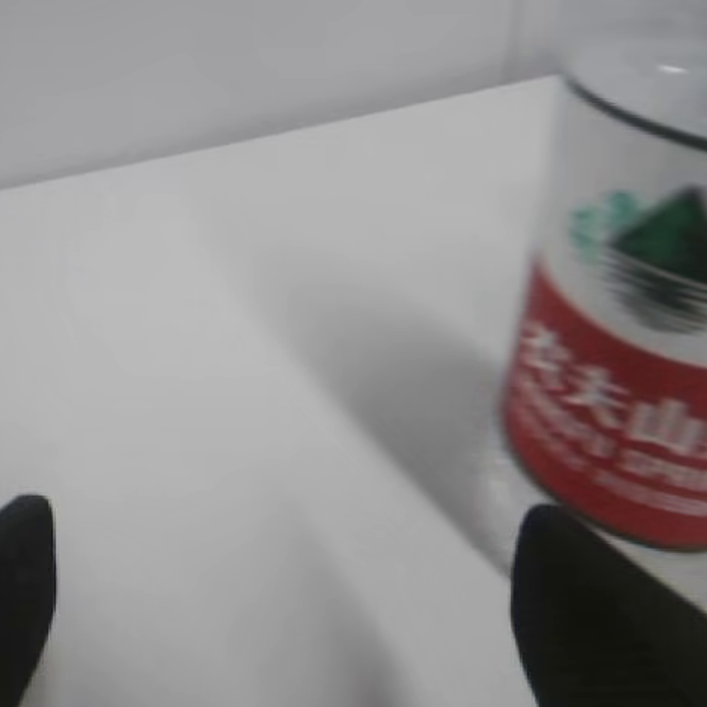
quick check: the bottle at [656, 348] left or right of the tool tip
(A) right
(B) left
(A) right
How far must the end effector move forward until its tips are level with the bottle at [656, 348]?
2.0 cm
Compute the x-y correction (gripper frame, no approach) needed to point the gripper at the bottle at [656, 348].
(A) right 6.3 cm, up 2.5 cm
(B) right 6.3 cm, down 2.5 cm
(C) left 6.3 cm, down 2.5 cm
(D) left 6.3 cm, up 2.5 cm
(A) right 6.3 cm, up 2.5 cm
